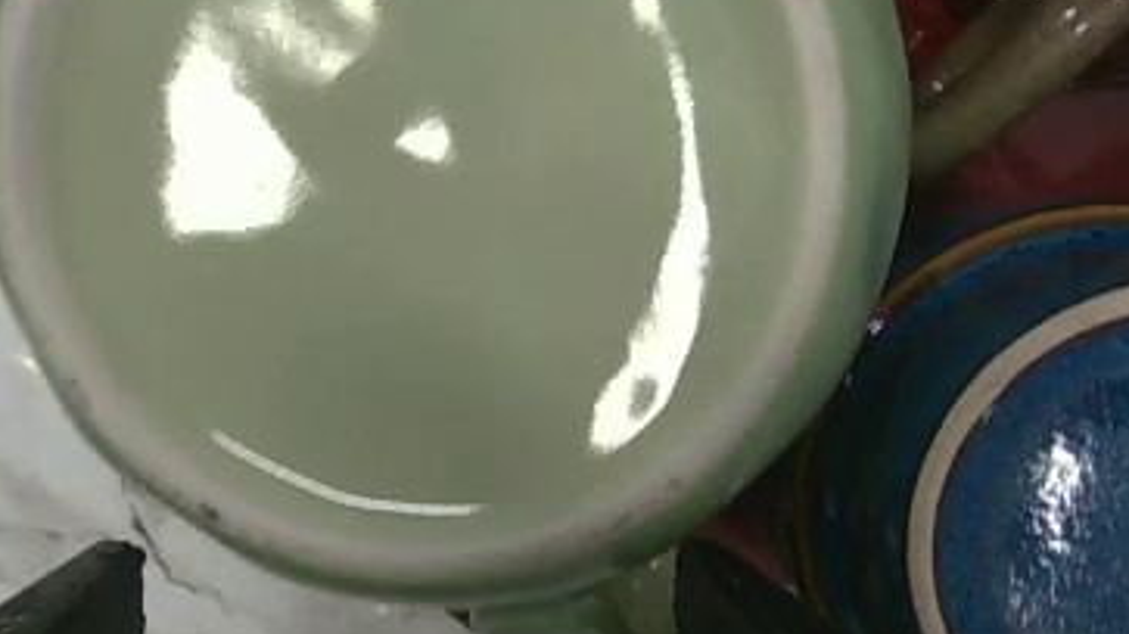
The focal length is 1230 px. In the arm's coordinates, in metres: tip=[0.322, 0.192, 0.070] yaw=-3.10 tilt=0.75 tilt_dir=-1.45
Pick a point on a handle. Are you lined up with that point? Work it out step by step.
Handle: at (1049, 32)
Spot straight below the gripper: (442, 487)
Offset right in the picture ~ 0.076 m
Offset up in the picture ~ 0.064 m
Picture right, in the arm's axes = (cos(yaw), sin(yaw)) = (cos(-3.10), sin(-3.10)) = (-0.999, -0.042)
Picture up, in the arm's axes = (-sin(yaw), cos(yaw)) = (0.042, -0.999)
Move = offset right * picture right + offset up * picture up = 0.076 * (-0.999, -0.042) + 0.064 * (0.042, -0.999) = (-0.073, -0.067) m
Target = tip + move = (0.322, 0.192) + (-0.073, -0.067) = (0.249, 0.125) m
Length of the move = sqrt((-0.073)**2 + (-0.067)**2) = 0.099 m
Lined up (within 0.02 m)? 0.099 >= 0.02, so no
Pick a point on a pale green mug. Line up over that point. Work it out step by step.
Pale green mug: at (440, 76)
Spot straight below the gripper: (442, 487)
Offset right in the picture ~ 0.009 m
Offset up in the picture ~ 0.053 m
Picture right, in the arm's axes = (cos(yaw), sin(yaw)) = (cos(-3.10), sin(-3.10)) = (-0.999, -0.042)
Picture up, in the arm's axes = (-sin(yaw), cos(yaw)) = (0.042, -0.999)
Move = offset right * picture right + offset up * picture up = 0.009 * (-0.999, -0.042) + 0.053 * (0.042, -0.999) = (-0.007, -0.053) m
Target = tip + move = (0.322, 0.192) + (-0.007, -0.053) = (0.315, 0.139) m
Length of the move = sqrt((-0.007)**2 + (-0.053)**2) = 0.053 m
Lined up before the move (within 0.02 m)? 0.053 >= 0.02, so no
